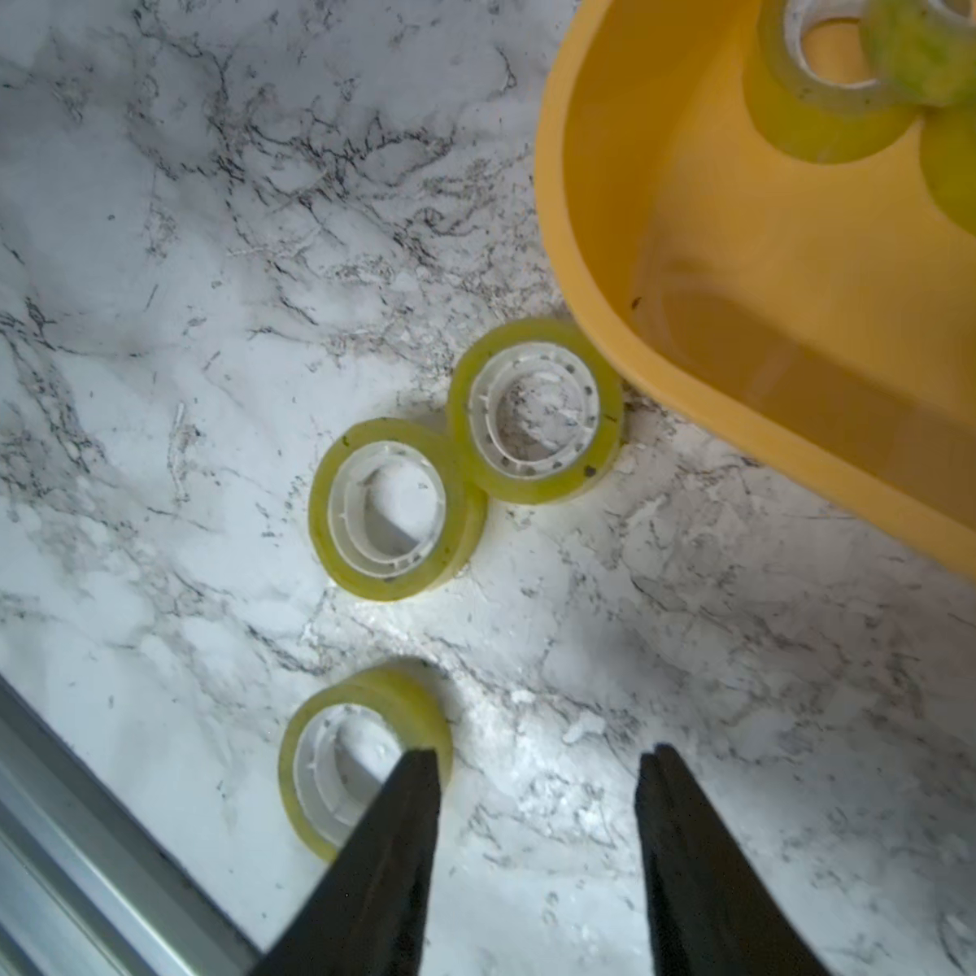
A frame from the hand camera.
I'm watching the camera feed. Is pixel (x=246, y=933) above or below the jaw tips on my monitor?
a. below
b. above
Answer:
a
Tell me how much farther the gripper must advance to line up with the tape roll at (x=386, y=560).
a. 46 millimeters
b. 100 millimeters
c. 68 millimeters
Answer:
c
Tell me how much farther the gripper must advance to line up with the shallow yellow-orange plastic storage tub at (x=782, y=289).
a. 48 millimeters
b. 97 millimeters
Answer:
b
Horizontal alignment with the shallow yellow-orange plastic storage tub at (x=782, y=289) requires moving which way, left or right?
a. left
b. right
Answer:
b
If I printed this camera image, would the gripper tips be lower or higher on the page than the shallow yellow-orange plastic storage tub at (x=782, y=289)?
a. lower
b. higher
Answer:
a
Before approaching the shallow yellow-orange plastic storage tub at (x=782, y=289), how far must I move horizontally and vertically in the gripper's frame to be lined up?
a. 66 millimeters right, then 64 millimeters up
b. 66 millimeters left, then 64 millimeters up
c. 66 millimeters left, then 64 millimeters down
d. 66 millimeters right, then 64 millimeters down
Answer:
a
